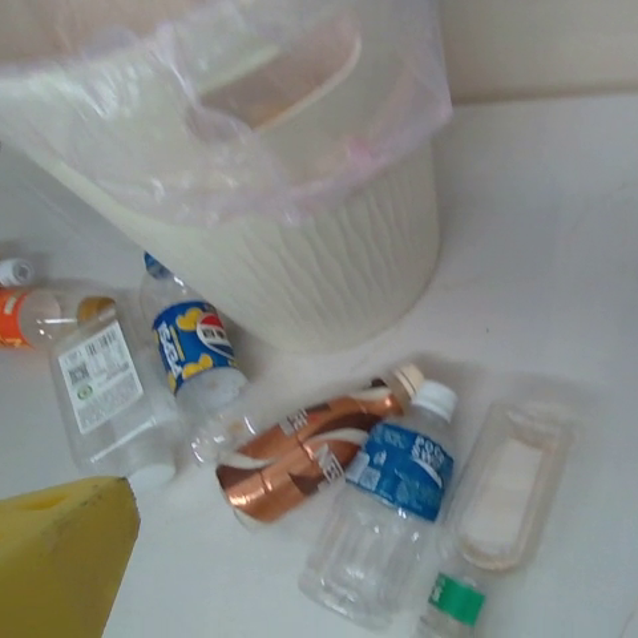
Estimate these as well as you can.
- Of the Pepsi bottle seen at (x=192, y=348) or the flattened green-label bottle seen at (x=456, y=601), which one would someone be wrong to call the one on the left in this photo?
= the flattened green-label bottle
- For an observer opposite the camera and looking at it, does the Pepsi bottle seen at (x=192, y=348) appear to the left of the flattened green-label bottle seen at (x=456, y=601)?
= no
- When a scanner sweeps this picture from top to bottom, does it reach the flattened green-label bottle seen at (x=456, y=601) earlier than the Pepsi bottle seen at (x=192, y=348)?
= no
